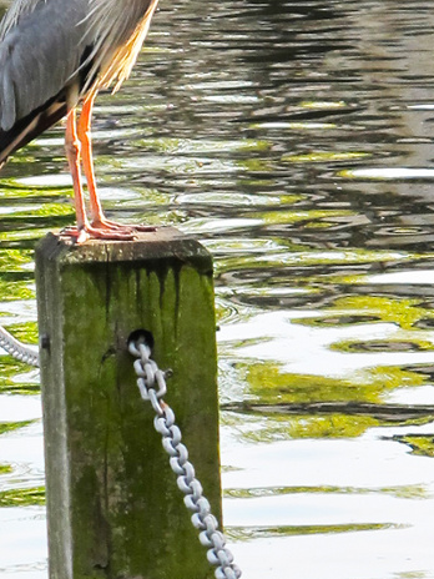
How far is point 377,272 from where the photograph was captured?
16.1 m

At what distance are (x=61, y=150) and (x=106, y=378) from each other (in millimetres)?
11741

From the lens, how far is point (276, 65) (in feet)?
77.4

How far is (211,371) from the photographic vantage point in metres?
9.49

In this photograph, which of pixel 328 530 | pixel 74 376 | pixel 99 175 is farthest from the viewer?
pixel 99 175

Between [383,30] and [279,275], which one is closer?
[279,275]

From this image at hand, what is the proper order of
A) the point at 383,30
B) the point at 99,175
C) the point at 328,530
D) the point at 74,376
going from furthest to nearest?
the point at 383,30 > the point at 99,175 > the point at 328,530 > the point at 74,376

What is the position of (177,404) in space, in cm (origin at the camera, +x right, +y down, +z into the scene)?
(-7, 20, 948)

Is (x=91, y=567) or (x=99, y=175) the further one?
(x=99, y=175)

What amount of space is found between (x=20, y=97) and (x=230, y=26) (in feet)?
46.8

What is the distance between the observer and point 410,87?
868 inches

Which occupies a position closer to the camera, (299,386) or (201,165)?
(299,386)

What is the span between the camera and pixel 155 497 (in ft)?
31.2

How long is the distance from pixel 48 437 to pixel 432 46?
47.0 ft

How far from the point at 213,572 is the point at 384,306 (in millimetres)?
5723

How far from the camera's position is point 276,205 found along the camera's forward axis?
1808 cm

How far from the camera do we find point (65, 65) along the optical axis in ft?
36.9

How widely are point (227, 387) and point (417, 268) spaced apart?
7.58 ft

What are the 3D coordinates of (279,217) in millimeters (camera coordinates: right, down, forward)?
(205, -233, 17689)

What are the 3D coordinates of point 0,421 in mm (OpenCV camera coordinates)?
(-539, 328, 13558)

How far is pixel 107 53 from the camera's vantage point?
36.8 ft

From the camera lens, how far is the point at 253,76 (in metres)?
23.1

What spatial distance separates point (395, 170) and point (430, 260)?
8.76ft
